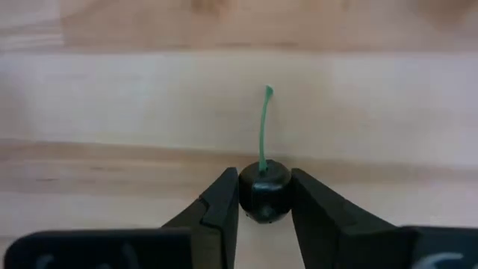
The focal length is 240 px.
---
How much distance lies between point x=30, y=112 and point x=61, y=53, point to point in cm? About 4.6 cm.
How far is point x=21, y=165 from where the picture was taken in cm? About 16.3 cm.
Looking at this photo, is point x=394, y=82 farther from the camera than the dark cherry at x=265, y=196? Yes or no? Yes.
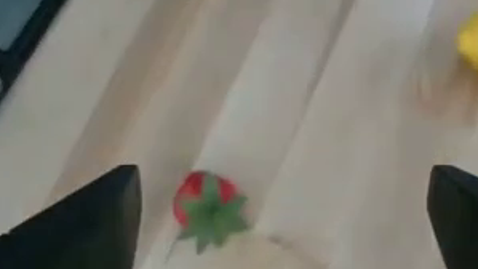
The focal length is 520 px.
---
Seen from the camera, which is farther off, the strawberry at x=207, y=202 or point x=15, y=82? Point x=15, y=82.
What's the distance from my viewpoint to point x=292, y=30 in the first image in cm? About 11.5 cm.
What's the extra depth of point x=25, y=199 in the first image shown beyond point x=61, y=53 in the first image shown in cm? About 4.1 cm.
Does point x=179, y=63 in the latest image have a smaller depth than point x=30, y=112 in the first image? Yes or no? No.
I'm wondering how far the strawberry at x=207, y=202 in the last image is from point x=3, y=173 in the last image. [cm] About 13.1 cm.
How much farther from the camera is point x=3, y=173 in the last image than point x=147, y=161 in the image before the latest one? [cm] 16.8 cm.
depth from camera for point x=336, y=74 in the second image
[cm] About 29.3 cm.
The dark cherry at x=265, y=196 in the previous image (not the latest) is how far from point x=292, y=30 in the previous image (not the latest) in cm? About 7.9 cm.
